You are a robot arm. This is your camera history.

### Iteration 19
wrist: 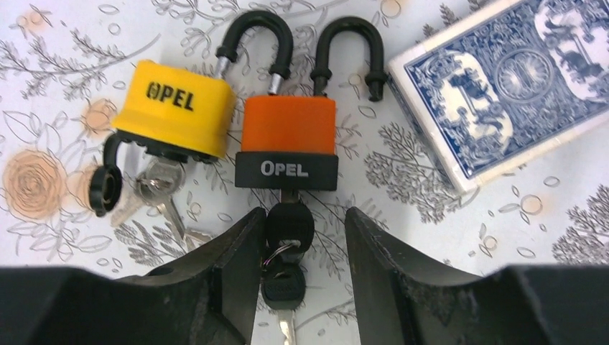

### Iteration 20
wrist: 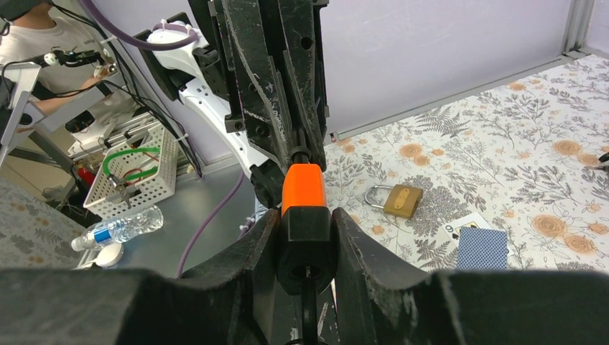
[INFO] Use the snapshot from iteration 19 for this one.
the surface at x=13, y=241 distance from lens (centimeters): 17.6
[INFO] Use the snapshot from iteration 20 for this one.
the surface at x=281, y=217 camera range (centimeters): 12.3
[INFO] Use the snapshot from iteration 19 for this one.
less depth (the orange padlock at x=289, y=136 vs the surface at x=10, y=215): orange padlock at x=289, y=136
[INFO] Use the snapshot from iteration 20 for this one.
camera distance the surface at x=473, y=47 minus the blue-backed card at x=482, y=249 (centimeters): 31.1
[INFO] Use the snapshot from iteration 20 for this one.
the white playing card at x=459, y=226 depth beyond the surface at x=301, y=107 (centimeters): 32.2
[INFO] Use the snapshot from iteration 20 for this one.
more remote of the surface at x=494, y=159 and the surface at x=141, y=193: surface at x=141, y=193
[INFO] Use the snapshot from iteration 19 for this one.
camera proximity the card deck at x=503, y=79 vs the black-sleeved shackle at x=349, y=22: card deck
